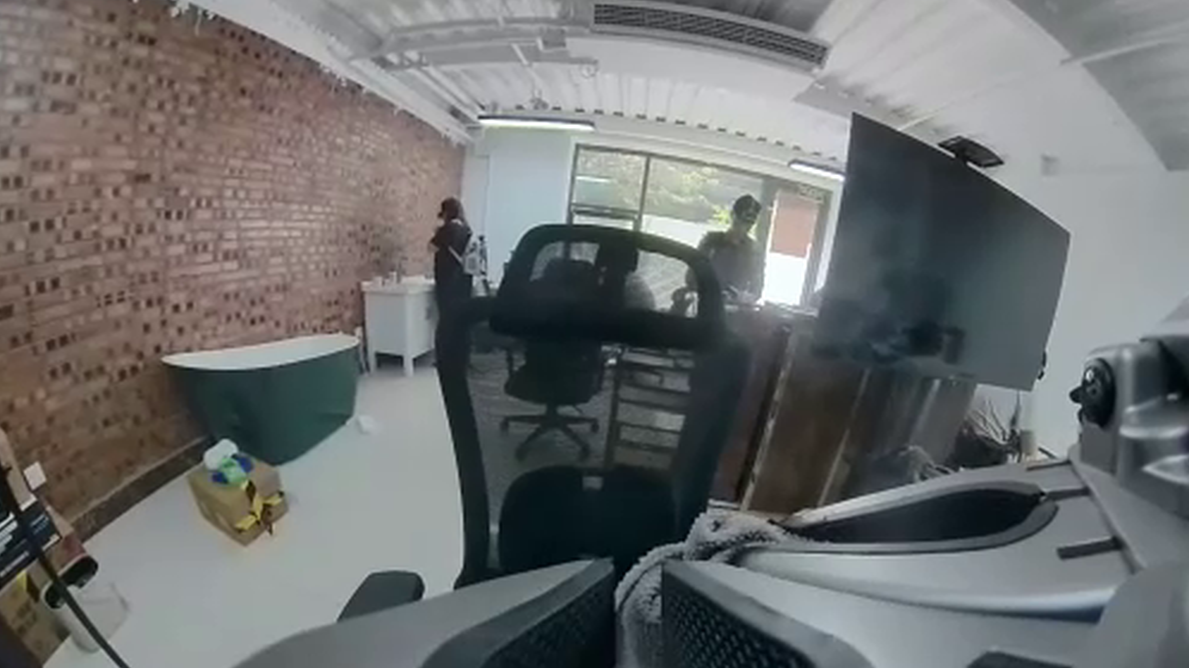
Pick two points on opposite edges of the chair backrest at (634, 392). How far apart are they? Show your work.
True size ≈ 47.4 cm
Endpoints: (446, 411), (741, 382)
Size in the image = √((741 - 446)² + (411 - 382)²) = 296 px
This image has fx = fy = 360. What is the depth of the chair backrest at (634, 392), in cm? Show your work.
Distance from the camera = focal length × true size / size in the image = 360 × 47.4 / 296 = 57.6 cm
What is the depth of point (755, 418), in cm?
148.9
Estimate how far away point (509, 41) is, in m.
1.809
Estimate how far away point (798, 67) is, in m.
1.743
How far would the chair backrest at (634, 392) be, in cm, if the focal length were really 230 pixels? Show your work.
Distance from the camera = focal length × true size / size in the image = 230 × 47.4 / 296 = 36.8 cm
